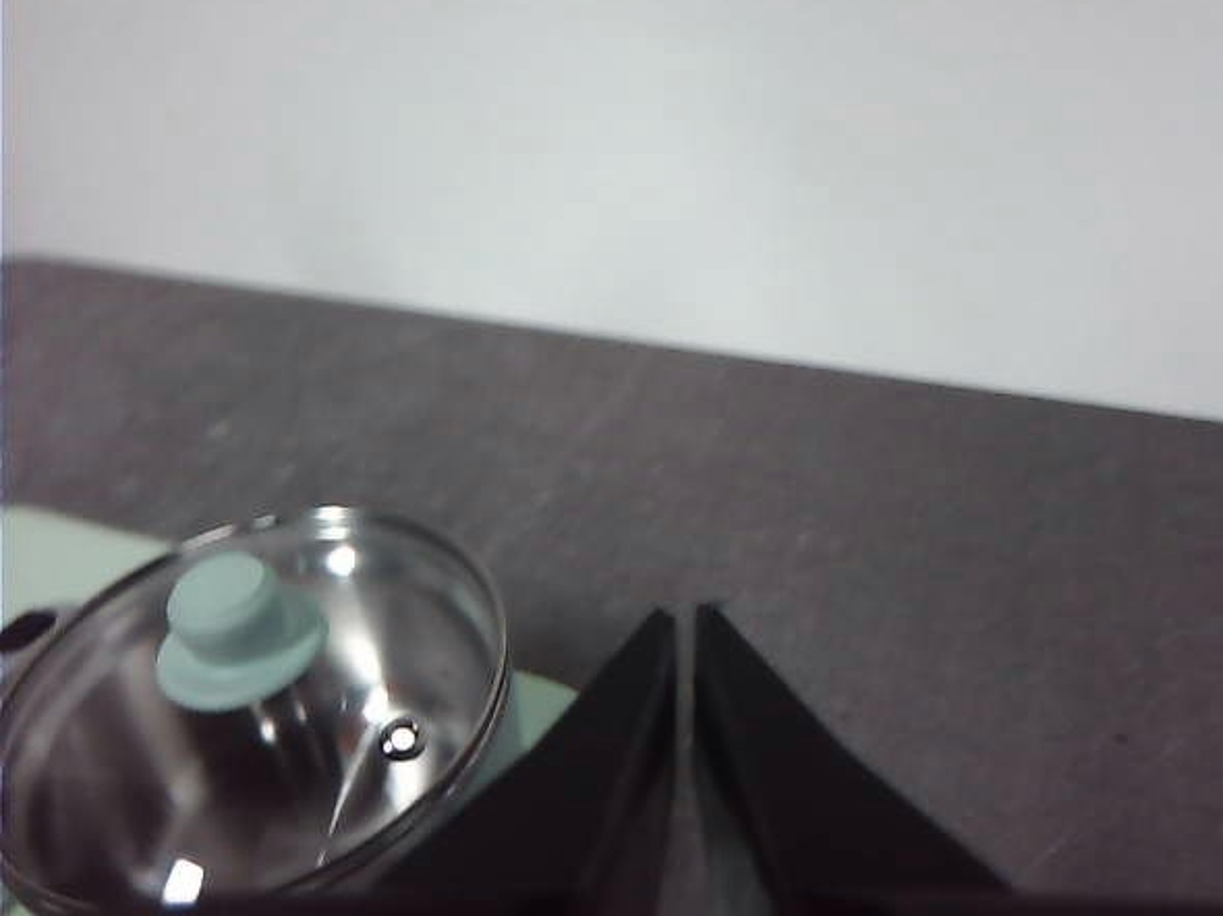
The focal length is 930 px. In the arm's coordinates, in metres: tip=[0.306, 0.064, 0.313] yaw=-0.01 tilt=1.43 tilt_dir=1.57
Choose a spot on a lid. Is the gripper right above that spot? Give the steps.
Lid: pixel (241, 761)
Where the gripper would land: below the picture
Error right in the picture ~ -0.172 m
Error up in the picture ~ 0.145 m
Picture right, in the arm's axes = (cos(yaw), sin(yaw)) = (cos(-0.01), sin(-0.01)) = (1.000, -0.010)
Picture up, in the arm's axes = (-sin(yaw), cos(yaw)) = (0.010, 1.000)
Move = error right * picture right + error up * picture up = -0.172 * (1.000, -0.010) + 0.145 * (0.010, 1.000) = (-0.171, 0.147) m
New position = tip + move = (0.306, 0.064) + (-0.171, 0.147) = (0.135, 0.211) m
Distance to move = sqrt((-0.171)**2 + 0.147**2) = 0.225 m
Lined up (within 0.02 m)? 0.225 >= 0.02, so no
